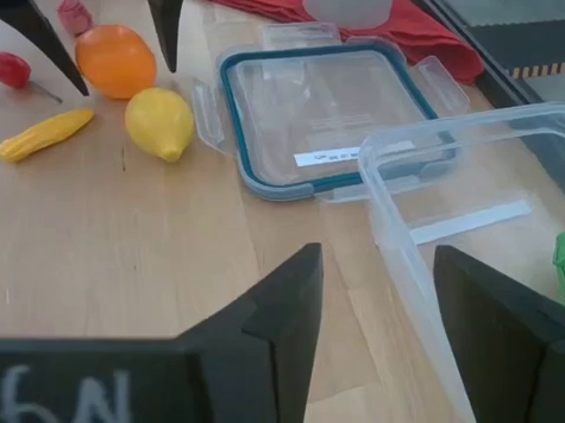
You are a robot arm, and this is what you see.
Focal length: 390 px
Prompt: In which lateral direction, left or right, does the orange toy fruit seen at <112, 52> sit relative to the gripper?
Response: Left.

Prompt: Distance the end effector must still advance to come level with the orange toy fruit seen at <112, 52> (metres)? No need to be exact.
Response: Around 0.20 metres.

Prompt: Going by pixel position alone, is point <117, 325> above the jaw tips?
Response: No.

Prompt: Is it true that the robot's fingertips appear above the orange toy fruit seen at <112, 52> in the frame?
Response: No.

